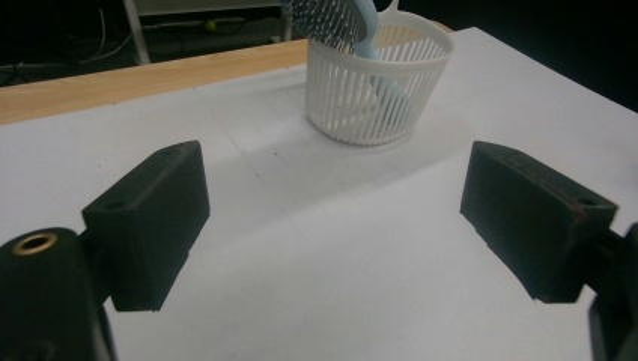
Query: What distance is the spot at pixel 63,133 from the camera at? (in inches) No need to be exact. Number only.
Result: 11
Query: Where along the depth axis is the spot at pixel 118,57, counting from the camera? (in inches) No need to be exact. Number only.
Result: 60
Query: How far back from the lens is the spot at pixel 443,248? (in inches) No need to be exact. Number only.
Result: 10
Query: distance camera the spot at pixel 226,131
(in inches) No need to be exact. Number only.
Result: 13
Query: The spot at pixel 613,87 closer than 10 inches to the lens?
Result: No.
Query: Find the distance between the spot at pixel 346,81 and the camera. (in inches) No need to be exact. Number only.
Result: 11
